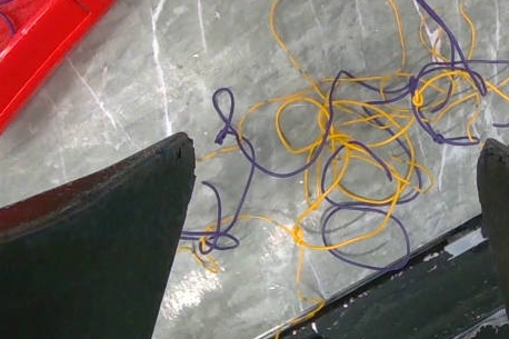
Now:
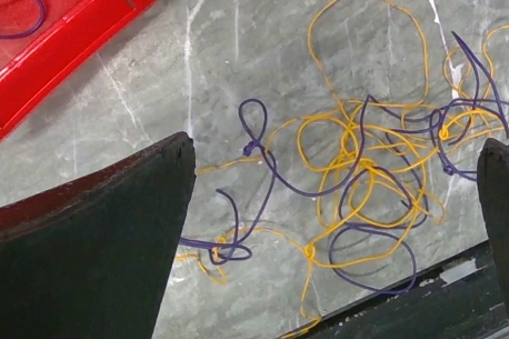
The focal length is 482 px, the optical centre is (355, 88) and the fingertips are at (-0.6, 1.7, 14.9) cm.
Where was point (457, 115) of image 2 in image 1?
[431, 78]
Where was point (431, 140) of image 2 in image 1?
[411, 109]
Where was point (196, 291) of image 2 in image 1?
[194, 283]
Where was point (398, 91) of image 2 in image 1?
[375, 64]
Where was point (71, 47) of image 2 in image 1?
[34, 57]
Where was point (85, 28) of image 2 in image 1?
[43, 38]
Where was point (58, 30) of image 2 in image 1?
[17, 43]
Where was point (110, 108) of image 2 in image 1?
[89, 113]
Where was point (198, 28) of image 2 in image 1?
[163, 26]
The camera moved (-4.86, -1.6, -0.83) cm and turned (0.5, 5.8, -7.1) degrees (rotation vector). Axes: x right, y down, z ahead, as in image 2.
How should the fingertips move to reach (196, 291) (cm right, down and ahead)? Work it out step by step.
Match in image 1: (194, 283)
Lens distortion: small
Without the rotation = (194, 283) rotated by (-0.5, -5.8, 7.1) degrees = (112, 271)
Shift in x = 112 - 196 = -84 px
Pixels from centre = 112 - 355 = -243 px
Depth = (focal length × move right - pixels from centre × move ahead) / shift = (482 × (-4.86) - (-243) × (-0.83)) / (-84) = (-2342.52 - 201.69) / (-84) = -2544.21 / (-84) = 30.3 cm
Right of the camera ≈ -10.1 cm
Down from the camera ≈ 12.9 cm
Offset = (right, down, depth) - fingertips = (-10.1, 12.9, 30.3) - (-0.6, 1.7, 14.9) = (-9.5, 11.2, 15.4) cm
Between the fingers? no
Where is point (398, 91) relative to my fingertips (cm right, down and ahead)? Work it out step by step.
Match in image 1: (375, 64)
Lens distortion: small
Without the rotation = (375, 64) rotated by (-0.5, -5.8, 7.1) degrees = (329, 68)
Shift in x = 329 - 398 = -69 px
Pixels from centre = 329 - 355 = -26 px
Depth = (focal length × move right - pixels from centre × move ahead) / shift = (482 × (-4.86) - (-26) × (-0.83)) / (-69) = (-2342.52 - 21.58) / (-69) = -2364.1 / (-69) = 34.3 cm
Right of the camera = (x - centre x) × depth / focal length = (398 - 355) × 34.3 / 482 = 3.1 cm
Down from the camera = (y - centre y) × depth / focal length = (91 - 88) × 34.3 / 482 = 0.2 cm
Offset = (right, down, depth) - fingertips = (3.1, 0.2, 34.3) - (-0.6, 1.7, 14.9) = (3.7, -1.5, 19.4) cm
Between the fingers? no
